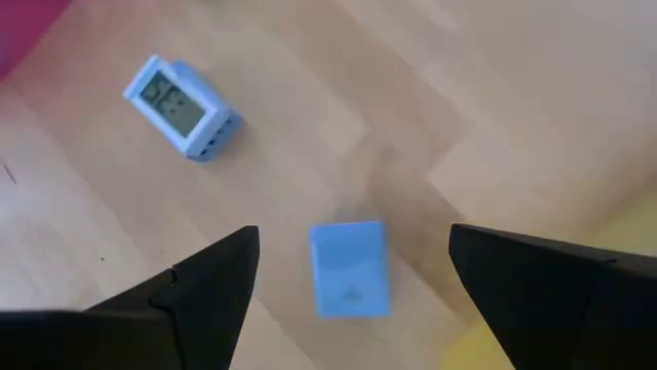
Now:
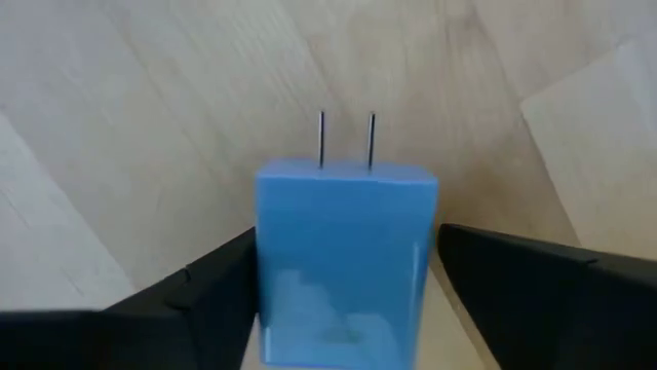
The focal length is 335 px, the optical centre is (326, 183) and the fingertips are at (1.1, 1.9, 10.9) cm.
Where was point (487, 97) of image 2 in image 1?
[408, 178]
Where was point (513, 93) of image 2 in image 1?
[419, 173]
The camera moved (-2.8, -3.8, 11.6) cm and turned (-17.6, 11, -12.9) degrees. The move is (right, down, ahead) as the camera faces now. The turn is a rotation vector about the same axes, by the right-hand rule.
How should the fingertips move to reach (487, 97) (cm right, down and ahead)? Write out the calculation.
In image 1: (408, 178)
Lens distortion: small
Corrected for the turn = (408, 178) rotated by (17.6, -11, 12.9) degrees = (355, 85)
Shift in x = 355 - 487 = -132 px
Pixels from centre = 355 - 326 = 29 px
Depth = (focal length × move right - pixels from centre × move ahead) / shift = (335 × (-2.8) - 29 × 11.6) / (-132) = (-938 - 336.4) / (-132) = -1274.4 / (-132) = 9.7 cm
Right of the camera = (x - centre x) × depth / focal length = (487 - 326) × 9.7 / 335 = 4.7 cm
Down from the camera = (y - centre y) × depth / focal length = (97 - 183) × 9.7 / 335 = -2.5 cm
Offset = (right, down, depth) - fingertips = (4.7, -2.5, 9.7) - (1.1, 1.9, 10.9) = (3.6, -4.4, -1.2) cm
Is that point where the fingertips would close? no
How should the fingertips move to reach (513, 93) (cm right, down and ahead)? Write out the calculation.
In image 1: (419, 173)
Lens distortion: small
Corrected for the turn = (419, 173) rotated by (17.6, -11, 12.9) degrees = (367, 83)
Shift in x = 367 - 513 = -146 px
Pixels from centre = 367 - 326 = 41 px
Depth = (focal length × move right - pixels from centre × move ahead) / shift = (335 × (-2.8) - 41 × 11.6) / (-146) = (-938 - 475.6) / (-146) = -1413.6 / (-146) = 9.7 cm
Right of the camera = (x - centre x) × depth / focal length = (513 - 326) × 9.7 / 335 = 5.4 cm
Down from the camera = (y - centre y) × depth / focal length = (93 - 183) × 9.7 / 335 = -2.6 cm
Offset = (right, down, depth) - fingertips = (5.4, -2.6, 9.7) - (1.1, 1.9, 10.9) = (4.3, -4.5, -1.2) cm
Is that point where the fingertips would close? no
